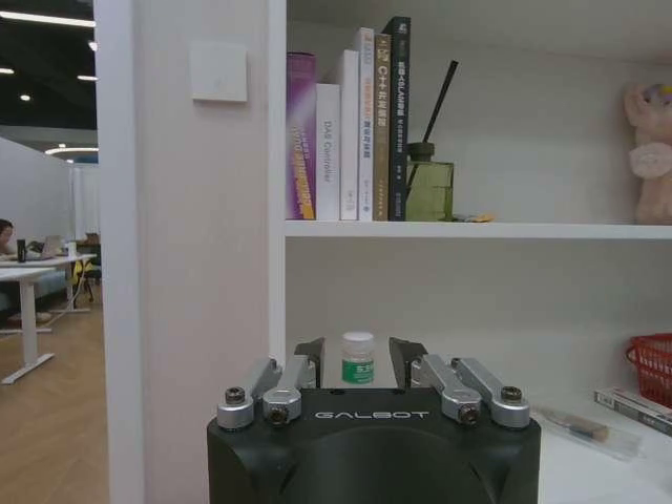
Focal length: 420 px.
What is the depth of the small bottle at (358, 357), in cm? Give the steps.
Physical size ≈ 3.8 cm
Endpoints: (343, 357), (373, 358)
Apparent size = √((373 - 343)² + (358 - 357)²) = 30 px
Distance = focal length · physical size / apparent size = 420 · 3.8 / 30 = 53.2 cm
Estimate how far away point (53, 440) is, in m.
2.058
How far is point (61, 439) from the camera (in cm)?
207.0
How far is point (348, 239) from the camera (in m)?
0.723
